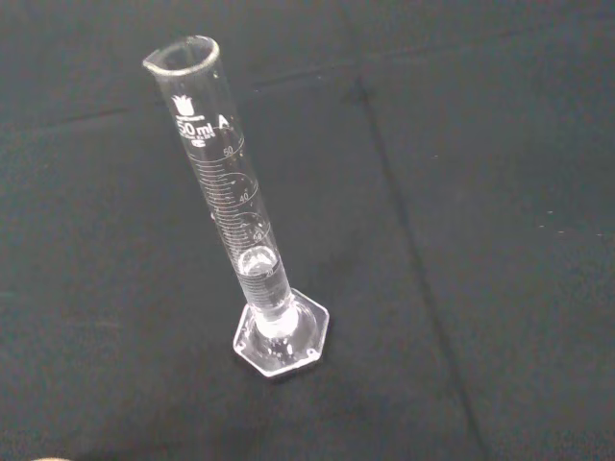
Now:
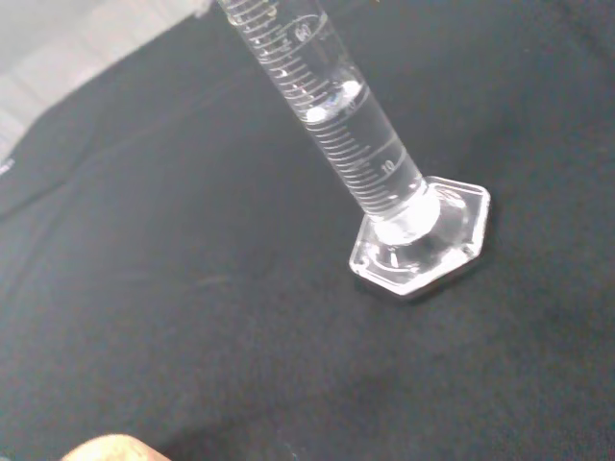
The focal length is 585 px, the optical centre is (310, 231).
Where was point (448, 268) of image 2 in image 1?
[299, 364]
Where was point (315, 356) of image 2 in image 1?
[202, 410]
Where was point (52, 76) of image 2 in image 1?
out of view
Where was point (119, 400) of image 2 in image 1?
[25, 418]
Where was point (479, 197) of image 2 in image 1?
[323, 316]
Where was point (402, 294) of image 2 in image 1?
[267, 376]
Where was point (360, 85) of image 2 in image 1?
[275, 253]
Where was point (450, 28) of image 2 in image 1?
[315, 153]
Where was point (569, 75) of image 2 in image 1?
[388, 234]
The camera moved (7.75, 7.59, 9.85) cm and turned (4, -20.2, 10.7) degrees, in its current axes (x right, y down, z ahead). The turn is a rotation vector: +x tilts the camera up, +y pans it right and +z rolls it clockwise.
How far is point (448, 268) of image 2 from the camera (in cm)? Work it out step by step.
In image 1: (299, 364)
Lens distortion: small
Without the rotation = (299, 364) rotated by (-4, 20.2, -10.7) degrees = (546, 398)
Disparity in y = 398 - 268 = 130 px
Pixels from centre = 398 - 231 = 167 px
Depth = (focal length · move down - pixels from centre · move ahead) / disparity = (585 · 7.59 - 167 · 9.85) / 130 = (4440.15 - 1644.95) / 130 = 2795.2 / 130 = 21.5 cm
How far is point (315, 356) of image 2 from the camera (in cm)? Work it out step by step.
In image 1: (202, 410)
Lens distortion: small
Without the rotation = (202, 410) rotated by (-4, 20.2, -10.7) degrees = (450, 455)
Disparity in x = 450 - 315 = 135 px
Pixels from centre = 450 - 310 = 140 px
Depth = (focal length · move right - pixels from centre · move ahead) / disparity = (585 · 7.75 - 140 · 9.85) / 135 = (4533.75 - 1379) / 135 = 3154.75 / 135 = 23.4 cm
